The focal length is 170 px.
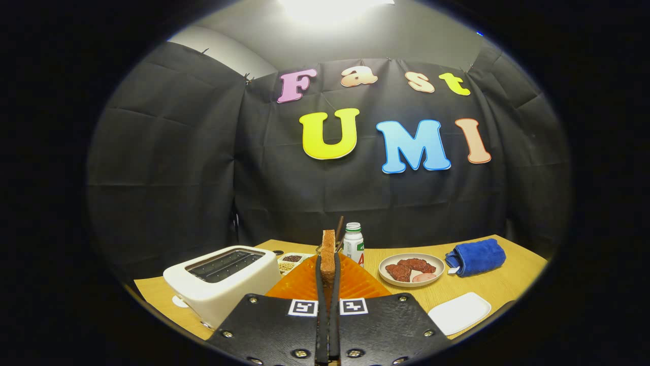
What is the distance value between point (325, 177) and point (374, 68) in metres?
0.930

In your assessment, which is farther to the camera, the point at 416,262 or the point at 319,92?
the point at 319,92

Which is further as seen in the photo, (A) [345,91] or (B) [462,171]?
(A) [345,91]

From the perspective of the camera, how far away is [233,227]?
96.8cm

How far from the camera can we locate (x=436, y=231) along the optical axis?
650 millimetres

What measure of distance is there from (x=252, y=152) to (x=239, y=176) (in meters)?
0.195

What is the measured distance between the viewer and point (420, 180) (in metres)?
0.693

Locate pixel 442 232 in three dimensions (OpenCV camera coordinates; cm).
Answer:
(53.5, 23.2, 64.1)

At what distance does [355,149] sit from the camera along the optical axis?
788 mm

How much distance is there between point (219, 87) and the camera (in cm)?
77.2

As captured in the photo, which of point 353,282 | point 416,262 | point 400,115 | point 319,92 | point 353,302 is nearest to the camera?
point 353,302

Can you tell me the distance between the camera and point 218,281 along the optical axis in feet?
0.533

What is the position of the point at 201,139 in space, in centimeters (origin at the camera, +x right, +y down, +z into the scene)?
(-78.2, -34.8, 73.7)

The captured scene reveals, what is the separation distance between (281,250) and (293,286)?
2.206 feet

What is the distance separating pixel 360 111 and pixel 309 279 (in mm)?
925

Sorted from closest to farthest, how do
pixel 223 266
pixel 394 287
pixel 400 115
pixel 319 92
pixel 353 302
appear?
pixel 353 302 → pixel 223 266 → pixel 394 287 → pixel 400 115 → pixel 319 92

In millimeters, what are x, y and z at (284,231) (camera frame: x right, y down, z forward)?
(-253, 258, 857)

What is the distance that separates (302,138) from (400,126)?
1.743 ft

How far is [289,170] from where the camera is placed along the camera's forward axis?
0.859 metres

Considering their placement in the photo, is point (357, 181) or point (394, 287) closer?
point (394, 287)

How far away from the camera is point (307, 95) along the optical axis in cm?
91.5

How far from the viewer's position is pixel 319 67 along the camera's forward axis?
0.926 metres

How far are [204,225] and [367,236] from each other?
0.909m
